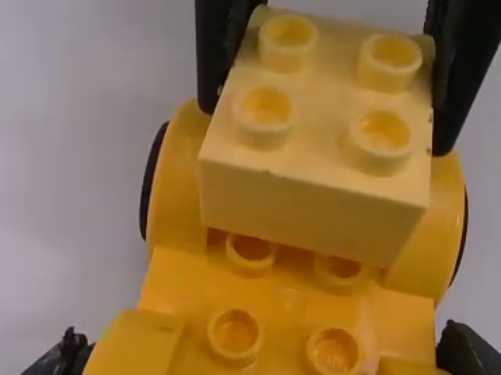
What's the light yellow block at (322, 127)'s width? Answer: 3.3 cm
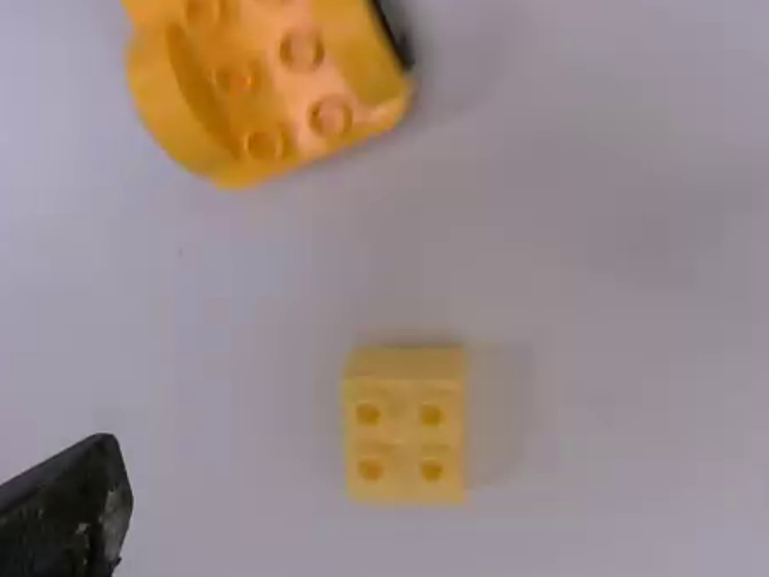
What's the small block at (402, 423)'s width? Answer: 3.1 cm
